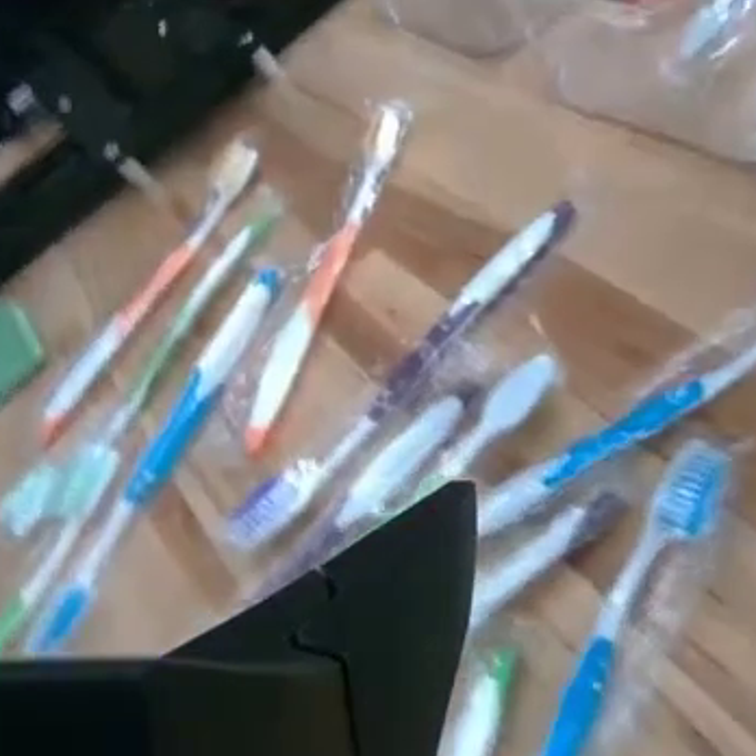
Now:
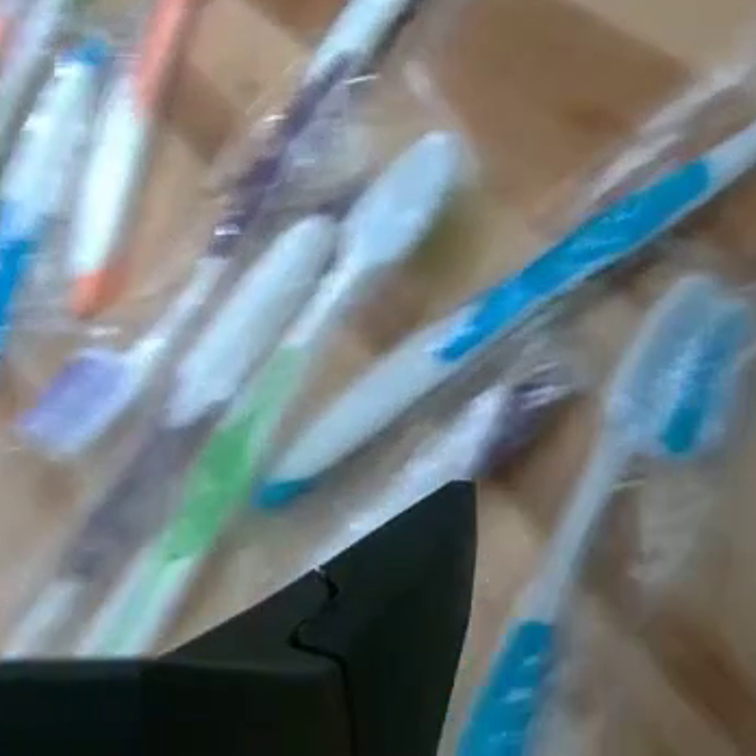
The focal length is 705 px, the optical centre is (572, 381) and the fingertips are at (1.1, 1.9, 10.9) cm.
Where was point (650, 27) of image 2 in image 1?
[668, 308]
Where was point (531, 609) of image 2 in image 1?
[599, 634]
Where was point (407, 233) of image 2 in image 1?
[523, 411]
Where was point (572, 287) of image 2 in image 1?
[625, 446]
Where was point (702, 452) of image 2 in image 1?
[702, 542]
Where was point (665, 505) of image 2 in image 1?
[682, 573]
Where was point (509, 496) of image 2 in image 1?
[582, 570]
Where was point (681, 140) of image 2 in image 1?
[687, 370]
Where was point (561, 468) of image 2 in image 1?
[616, 552]
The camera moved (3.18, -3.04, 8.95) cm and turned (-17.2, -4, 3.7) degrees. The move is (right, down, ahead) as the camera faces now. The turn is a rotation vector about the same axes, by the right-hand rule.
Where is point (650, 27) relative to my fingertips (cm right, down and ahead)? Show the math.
In image 1: (668, 308)
Lens distortion: small
With the camera's turn undone = (668, 308) rotated by (17.2, 4, -3.7) degrees = (717, 69)
Parallax in x = 717 - 650 = 67 px
Pixels from centre = 717 - 572 = 145 px
Depth = (focal length * move right - pixels from centre * move ahead) / parallax = (705 * 3.18 - 145 * 8.95) / 67 = (2241.9 - 1297.75) / 67 = 944.15 / 67 = 14.1 cm
Right of the camera = (x - centre x) * depth / focal length = (650 - 572) * 14.1 / 705 = 1.6 cm
Down from the camera = (y - centre y) * depth / focal length = (27 - 381) * 14.1 / 705 = -7.1 cm
Offset = (right, down, depth) - fingertips = (1.6, -7.1, 14.1) - (1.1, 1.9, 10.9) = (0.5, -9.0, 3.2) cm
Between the fingers? no
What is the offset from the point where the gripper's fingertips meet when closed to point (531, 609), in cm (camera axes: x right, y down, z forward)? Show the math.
In image 1: (599, 634)
Lens distortion: small
With the camera's turn undone = (599, 634) rotated by (17.2, 4, -3.7) degrees = (655, 409)
Parallax in y = 409 - 609 = -200 px
Pixels from centre = 409 - 381 = 28 px
Depth = (focal length * move down - pixels from centre * move ahead) / parallax = (705 * (-3.04) - 28 * 8.95) / (-200) = (-2143.2 - 250.6) / (-200) = -2393.8 / (-200) = 12.0 cm
Right of the camera = (x - centre x) * depth / focal length = (531 - 572) * 12.0 / 705 = -0.7 cm
Down from the camera = (y - centre y) * depth / focal length = (609 - 381) * 12.0 / 705 = 3.9 cm
Offset = (right, down, depth) - fingertips = (-0.7, 3.9, 12.0) - (1.1, 1.9, 10.9) = (-1.8, 2.0, 1.1) cm
Between the fingers? no
